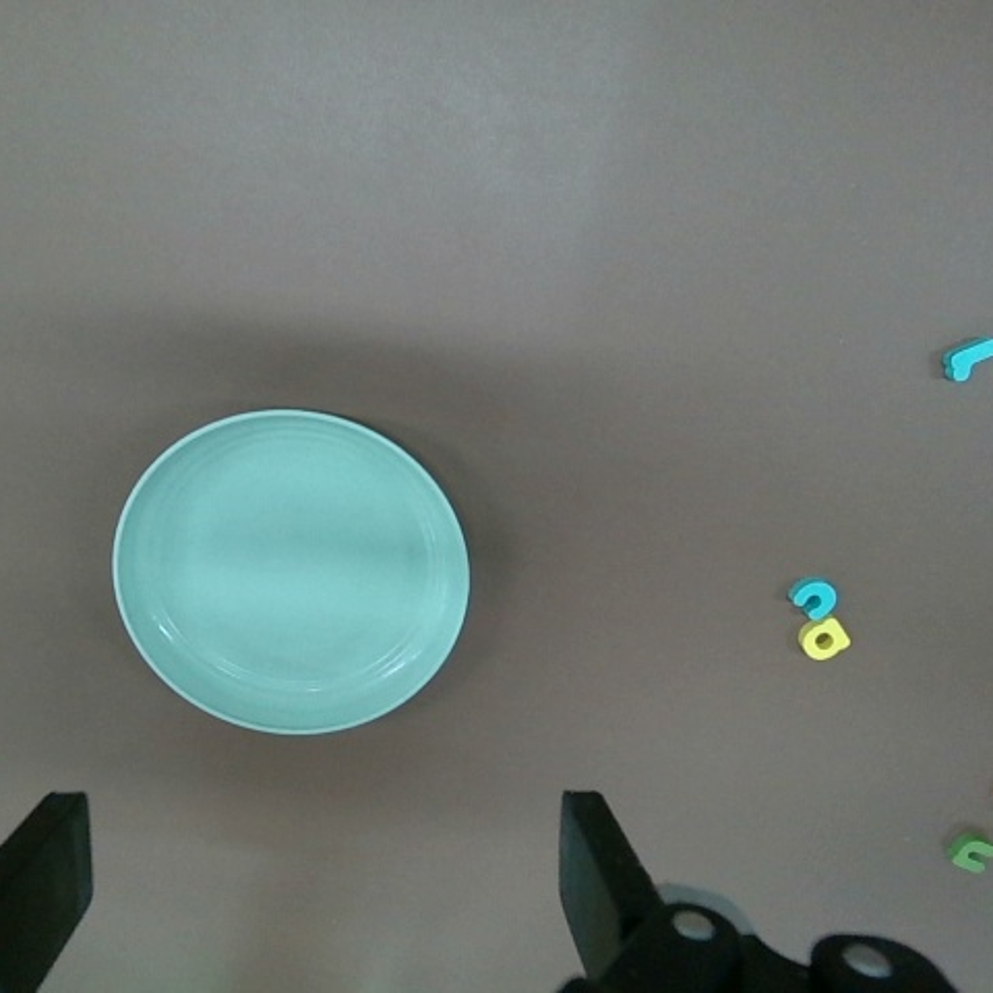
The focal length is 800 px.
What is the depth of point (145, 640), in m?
0.459
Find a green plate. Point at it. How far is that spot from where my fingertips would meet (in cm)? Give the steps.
Where the fingertips would meet: at (328, 808), depth ~ 16.4 cm
Green plate: at (292, 559), depth ~ 46.2 cm
Forward = object depth - fingertip depth = 46.2 - 16.4 = 29.8 cm
Right of the fingertips ~ -3.9 cm
Down from the fingertips ~ -3.1 cm
Distance = sqrt(forward**2 + right**2 + down**2) = sqrt(29.8**2 + (-3.9)**2 + (-3.1)**2) = 30.2 cm
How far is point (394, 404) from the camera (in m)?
0.435
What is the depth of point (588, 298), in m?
0.415
